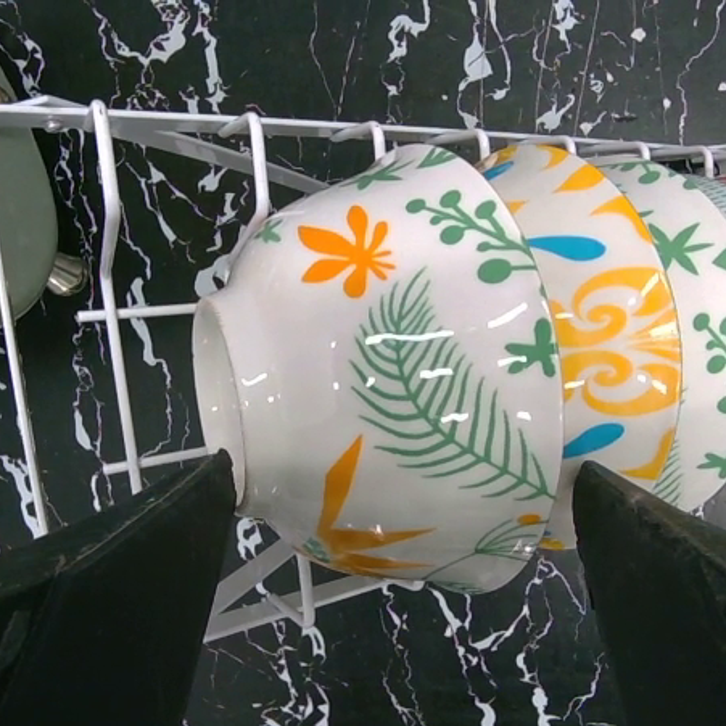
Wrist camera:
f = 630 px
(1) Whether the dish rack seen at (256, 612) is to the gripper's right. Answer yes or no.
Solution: no
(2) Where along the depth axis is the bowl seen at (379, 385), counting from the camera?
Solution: approx. 12.1 centimeters
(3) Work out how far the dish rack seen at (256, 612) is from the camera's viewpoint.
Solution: approx. 20.4 centimeters
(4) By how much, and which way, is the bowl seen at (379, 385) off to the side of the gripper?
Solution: left by 0.4 centimeters
